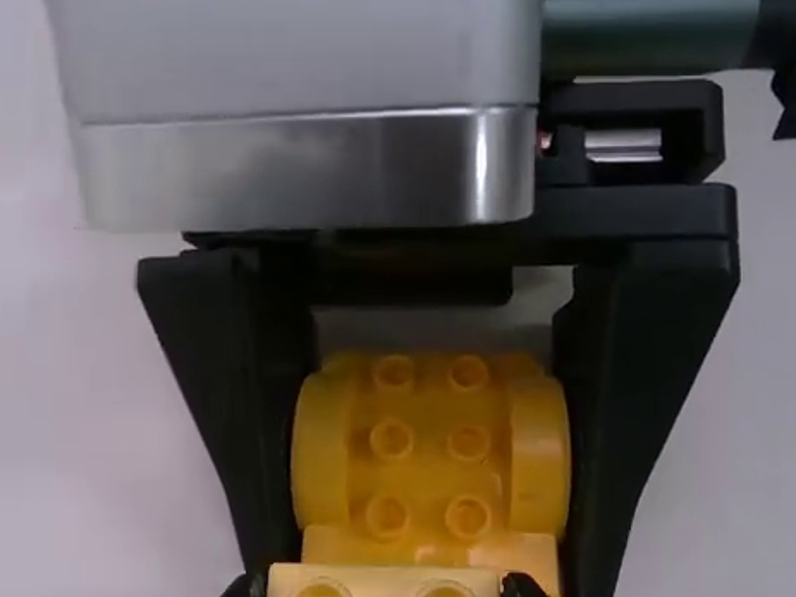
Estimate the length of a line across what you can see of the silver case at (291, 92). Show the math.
Real size ≈ 4.4 cm
Edge pixels: (62, 92), (538, 92)
Size in pixels = 538 − 62 = 476 px
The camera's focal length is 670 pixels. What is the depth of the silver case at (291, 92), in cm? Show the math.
Depth = focal length × real size / size in pixels = 670 × 4.4 / 476 = 6.2 cm
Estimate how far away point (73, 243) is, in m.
0.209
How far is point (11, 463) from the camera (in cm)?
17.4
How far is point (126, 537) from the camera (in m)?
0.162
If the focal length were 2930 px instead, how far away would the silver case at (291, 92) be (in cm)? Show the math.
Depth = focal length × real size / size in pixels = 2930 × 4.4 / 476 = 27.1 cm
